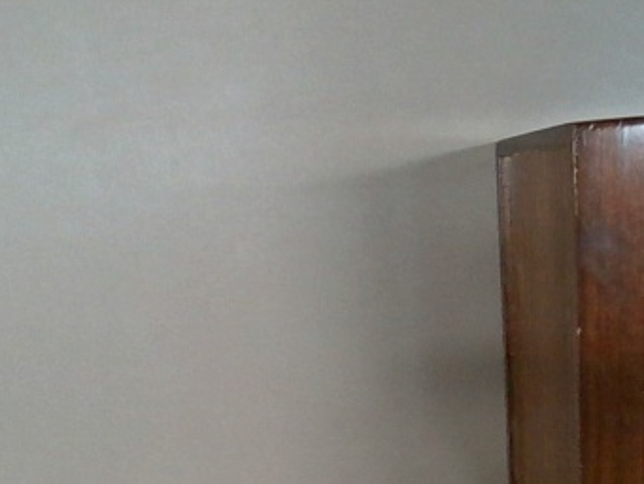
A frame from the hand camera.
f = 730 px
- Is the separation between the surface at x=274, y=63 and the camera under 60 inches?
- Yes
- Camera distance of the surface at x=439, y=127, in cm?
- Maybe 60.9 centimetres.
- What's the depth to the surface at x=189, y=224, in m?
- Around 0.623 metres.
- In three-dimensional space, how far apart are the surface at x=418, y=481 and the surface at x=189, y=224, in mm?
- About 300 millimetres apart.
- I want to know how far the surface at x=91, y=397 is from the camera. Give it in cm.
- Roughly 63.8 centimetres from the viewpoint.
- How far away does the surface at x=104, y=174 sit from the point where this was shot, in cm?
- About 62.3 centimetres.
